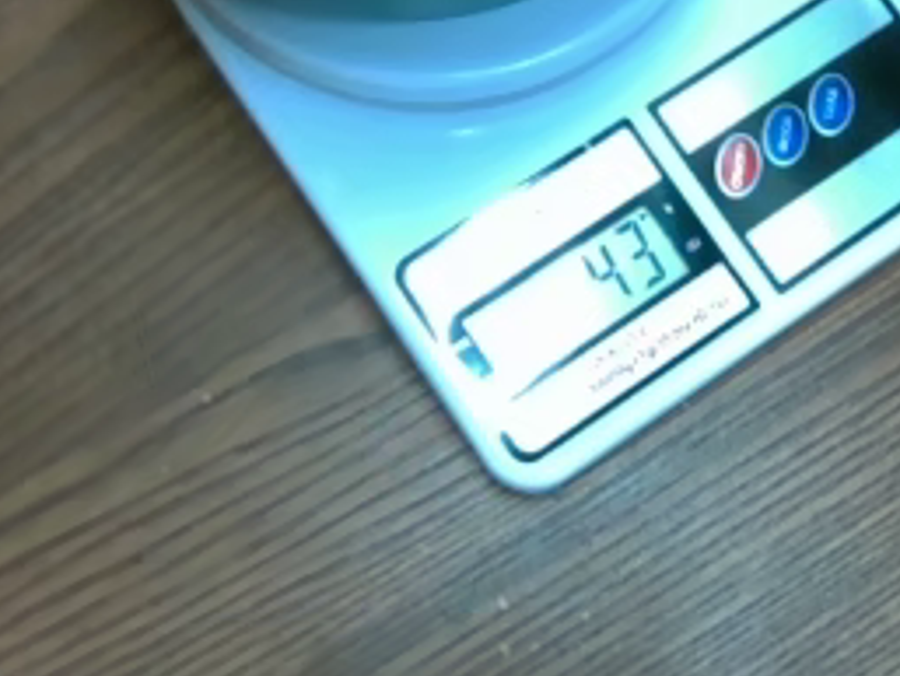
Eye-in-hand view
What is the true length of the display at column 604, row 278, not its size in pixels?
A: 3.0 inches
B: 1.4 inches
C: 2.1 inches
C: 2.1 inches
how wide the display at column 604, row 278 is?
0.8 inches
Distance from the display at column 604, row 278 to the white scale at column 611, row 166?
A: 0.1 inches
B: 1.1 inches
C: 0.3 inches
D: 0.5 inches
B: 1.1 inches
